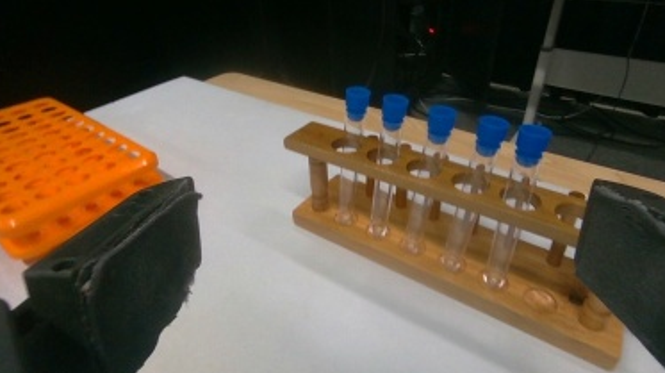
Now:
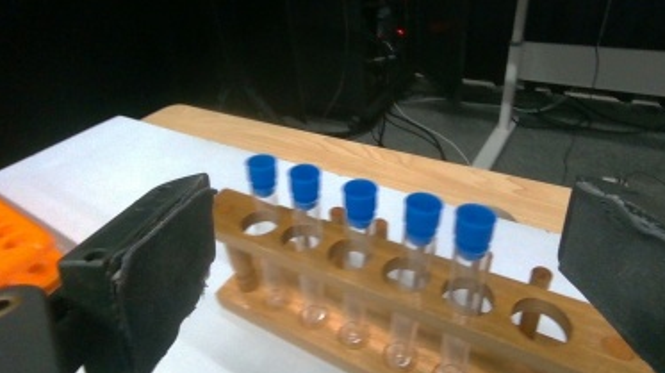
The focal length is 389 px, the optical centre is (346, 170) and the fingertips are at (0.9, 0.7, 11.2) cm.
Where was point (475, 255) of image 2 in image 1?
[531, 161]
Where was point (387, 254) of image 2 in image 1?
[454, 170]
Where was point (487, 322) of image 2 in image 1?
[536, 214]
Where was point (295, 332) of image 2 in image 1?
[362, 242]
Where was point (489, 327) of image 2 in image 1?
[537, 216]
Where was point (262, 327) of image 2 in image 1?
[332, 241]
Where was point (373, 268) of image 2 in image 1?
[443, 179]
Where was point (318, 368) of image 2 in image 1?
[381, 271]
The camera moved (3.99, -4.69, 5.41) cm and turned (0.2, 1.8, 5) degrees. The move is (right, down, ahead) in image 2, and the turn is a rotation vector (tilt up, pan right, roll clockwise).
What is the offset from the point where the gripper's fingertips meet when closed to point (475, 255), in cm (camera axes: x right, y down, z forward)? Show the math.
In image 1: (531, 161)
Lens distortion: small
Corrected for the turn = (531, 161) rotated by (-0.2, -1.8, -5) degrees = (515, 147)
Shift in y = 147 - 255 = -108 px
Pixels from centre = 147 - 170 = -23 px
Depth = (focal length × move down - pixels from centre × move ahead) / shift = (389 × (-4.69) - (-23) × 5.41) / (-108) = (-1824.41 - (-124.43)) / (-108) = -1699.98 / (-108) = 15.7 cm
Right of the camera = (x - centre x) × depth / focal length = (475 - 346) × 15.7 / 389 = 5.2 cm
Down from the camera = (y - centre y) × depth / focal length = (255 - 170) × 15.7 / 389 = 3.4 cm
From the fingertips = (right, down, depth) - fingertips = (5.2, 3.4, 15.7) - (0.9, 0.7, 11.2) = (4.3, 2.7, 4.5) cm
Between the fingers? no
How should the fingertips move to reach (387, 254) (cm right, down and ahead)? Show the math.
In image 1: (454, 170)
Lens distortion: small
Corrected for the turn = (454, 170) rotated by (-0.2, -1.8, -5) degrees = (441, 163)
Shift in y = 163 - 254 = -91 px
Pixels from centre = 163 - 170 = -7 px
Depth = (focal length × move down - pixels from centre × move ahead) / shift = (389 × (-4.69) - (-7) × 5.41) / (-91) = (-1824.41 - (-37.87)) / (-91) = -1786.54 / (-91) = 19.6 cm
Right of the camera = (x - centre x) × depth / focal length = (387 - 346) × 19.6 / 389 = 2.1 cm
Down from the camera = (y - centre y) × depth / focal length = (254 - 170) × 19.6 / 389 = 4.2 cm
From the fingertips = (right, down, depth) - fingertips = (2.1, 4.2, 19.6) - (0.9, 0.7, 11.2) = (1.2, 3.5, 8.4) cm
Between the fingers? no
